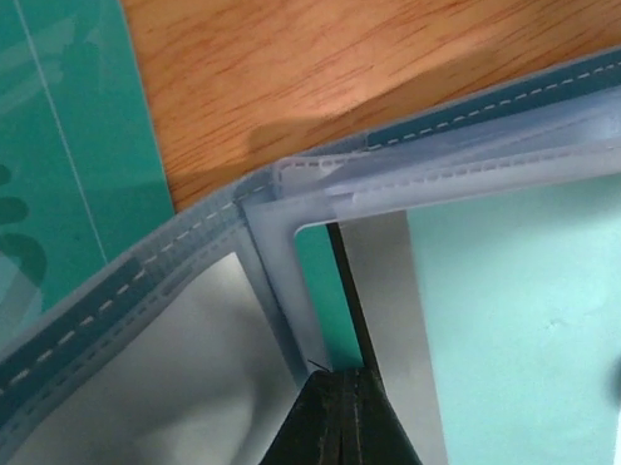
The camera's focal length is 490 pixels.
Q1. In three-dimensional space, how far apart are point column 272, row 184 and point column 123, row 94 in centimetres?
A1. 2.5 cm

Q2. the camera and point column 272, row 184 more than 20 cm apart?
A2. no

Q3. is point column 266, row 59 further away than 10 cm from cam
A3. no

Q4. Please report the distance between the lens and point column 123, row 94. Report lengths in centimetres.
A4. 7.1 cm

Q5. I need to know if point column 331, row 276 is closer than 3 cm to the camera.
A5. no

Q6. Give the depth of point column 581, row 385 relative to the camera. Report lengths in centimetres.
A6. 8.9 cm

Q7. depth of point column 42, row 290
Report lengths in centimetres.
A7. 8.3 cm

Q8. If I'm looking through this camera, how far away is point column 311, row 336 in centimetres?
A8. 8.8 cm

